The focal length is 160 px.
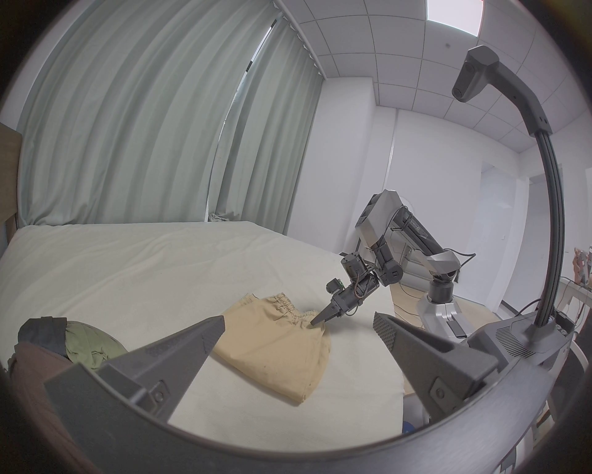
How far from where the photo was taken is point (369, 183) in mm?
2518

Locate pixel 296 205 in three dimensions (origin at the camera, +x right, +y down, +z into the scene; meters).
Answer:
(0.012, -0.480, 2.374)

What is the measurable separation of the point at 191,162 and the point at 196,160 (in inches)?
1.85

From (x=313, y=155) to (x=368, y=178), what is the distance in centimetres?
105.7

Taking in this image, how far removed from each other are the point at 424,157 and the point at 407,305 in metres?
2.373

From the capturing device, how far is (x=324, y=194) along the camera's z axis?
2.225 metres

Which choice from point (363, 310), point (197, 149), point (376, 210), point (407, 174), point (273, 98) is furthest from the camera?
point (407, 174)

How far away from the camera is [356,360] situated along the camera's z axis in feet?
1.025

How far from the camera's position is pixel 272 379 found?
8.41 inches

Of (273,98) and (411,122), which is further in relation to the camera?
(411,122)

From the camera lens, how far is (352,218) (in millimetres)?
2643

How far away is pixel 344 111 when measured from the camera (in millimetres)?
1959

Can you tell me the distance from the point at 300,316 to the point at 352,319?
0.198m

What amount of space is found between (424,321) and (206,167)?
5.176 ft

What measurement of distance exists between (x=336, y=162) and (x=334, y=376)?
2341 mm

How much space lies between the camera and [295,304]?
49.8 centimetres

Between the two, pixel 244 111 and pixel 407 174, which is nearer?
pixel 244 111

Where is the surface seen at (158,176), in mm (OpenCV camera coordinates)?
(-930, -409, 834)

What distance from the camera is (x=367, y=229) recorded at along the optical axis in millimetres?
366

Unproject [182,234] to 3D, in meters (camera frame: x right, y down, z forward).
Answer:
(-0.684, -0.018, 0.840)

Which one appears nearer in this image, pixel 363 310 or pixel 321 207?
pixel 363 310

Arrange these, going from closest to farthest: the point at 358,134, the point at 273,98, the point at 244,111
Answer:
the point at 244,111 < the point at 273,98 < the point at 358,134

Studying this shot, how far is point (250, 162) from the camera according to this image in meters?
1.486
